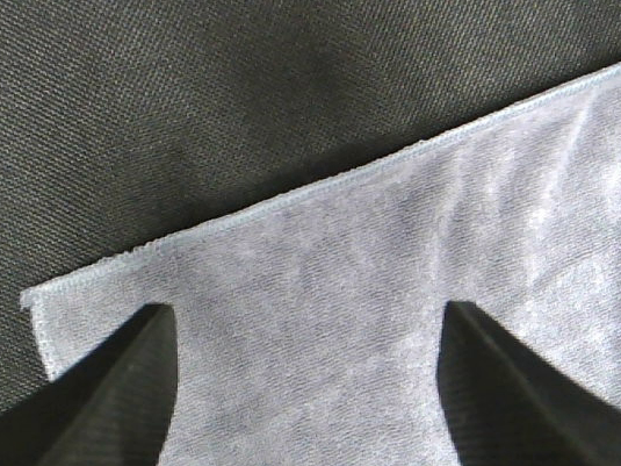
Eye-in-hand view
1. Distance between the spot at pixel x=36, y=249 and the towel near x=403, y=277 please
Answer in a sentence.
In the real scene, the spot at pixel x=36, y=249 and the towel near x=403, y=277 are separated by 13.8 cm, point to point.
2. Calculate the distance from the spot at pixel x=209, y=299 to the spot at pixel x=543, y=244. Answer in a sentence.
The straight-line distance between the spot at pixel x=209, y=299 and the spot at pixel x=543, y=244 is 13.4 cm.
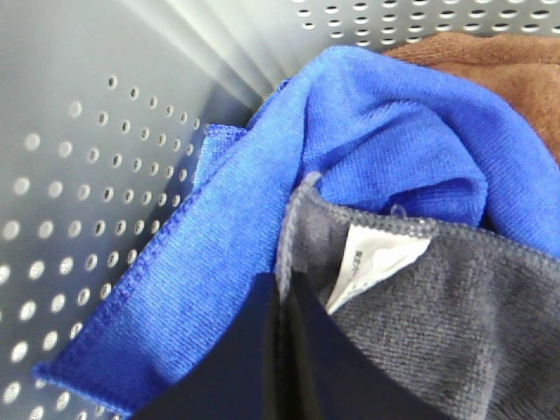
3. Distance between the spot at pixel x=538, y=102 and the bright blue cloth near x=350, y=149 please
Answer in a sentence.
In the real scene, the spot at pixel x=538, y=102 and the bright blue cloth near x=350, y=149 are separated by 7.4 cm, point to point.
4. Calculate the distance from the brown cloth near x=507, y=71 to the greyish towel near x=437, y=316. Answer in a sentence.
The straight-line distance between the brown cloth near x=507, y=71 and the greyish towel near x=437, y=316 is 10.1 cm.
